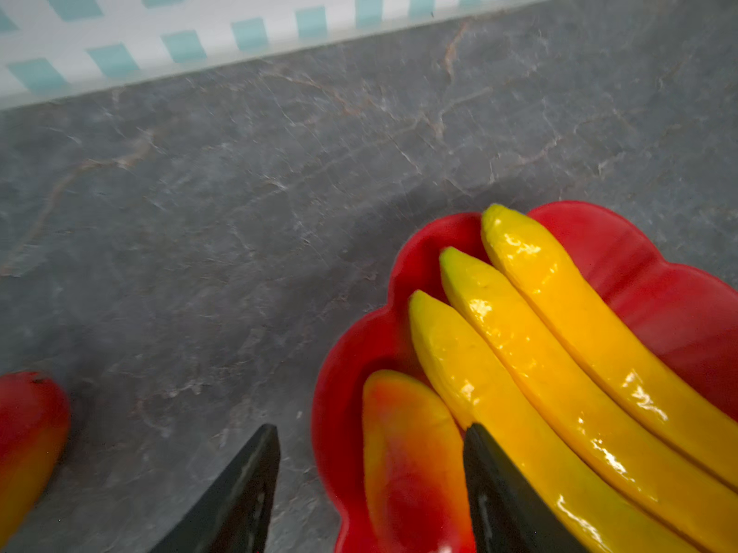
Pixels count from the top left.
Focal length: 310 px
<question>Please report the distance between the lens and pixel [310, 194]. Report lengths in inches. No need to be exact. Write numbers in words.</question>
<answer>nine inches</answer>
<question>Order pixel [34, 414] and pixel [413, 200] by distance to the camera: which is closest?</question>
<answer>pixel [34, 414]</answer>
<question>Can you tell how far pixel [579, 50] is from the camera in inches? No need to be exact. Write numbers in words.</question>
<answer>twelve inches</answer>
<question>Tell me whether pixel [613, 20] is closer to the camera than pixel [252, 186]. Reply YES or NO.</question>
<answer>NO</answer>
<question>What's the straight distance from pixel [252, 186] over to pixel [613, 20] in inches? No need to be exact. Write numbers in words.</question>
<answer>fifteen inches</answer>
<question>Distance between pixel [579, 50] and pixel [34, 414] please
Report lengths in inches. No need to be exact. Write numbers in words.</question>
<answer>nineteen inches</answer>
<question>From where this photo was taken, how far away is pixel [308, 88] in inches? No need to be exact. Write numbers in words.</question>
<answer>ten inches</answer>
